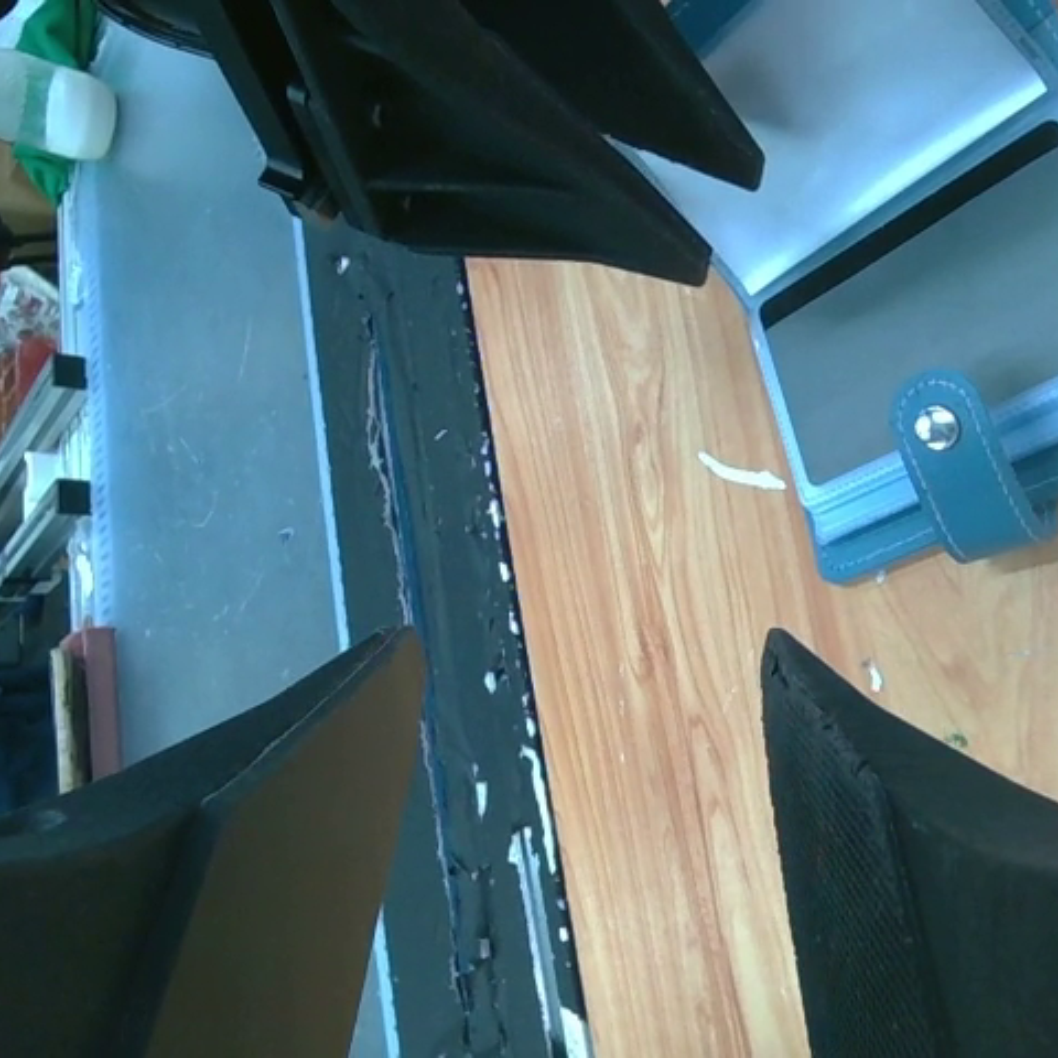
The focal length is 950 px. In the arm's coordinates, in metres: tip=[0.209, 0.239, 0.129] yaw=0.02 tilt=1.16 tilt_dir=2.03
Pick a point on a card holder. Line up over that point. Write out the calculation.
Card holder: at (995, 358)
Going straight down, the gripper lands at: (927, 642)
Offset right in the picture ≈ 0.025 m
Offset up in the picture ≈ 0.063 m
Picture right, in the arm's axes = (cos(yaw), sin(yaw)) = (cos(0.02), sin(0.02)) = (1.000, 0.020)
Picture up, in the arm's axes = (-sin(yaw), cos(yaw)) = (-0.020, 1.000)
Move = offset right × picture right + offset up × picture up = 0.025 × (1.000, 0.020) + 0.063 × (-0.020, 1.000) = (0.024, 0.064) m
Goal = tip + move = (0.209, 0.239) + (0.024, 0.064) = (0.233, 0.303) m
Length of the move = √(0.024² + 0.064²) = 0.068 m
Lined up before moving (within 0.02 m)? 0.068 ≥ 0.02, so no
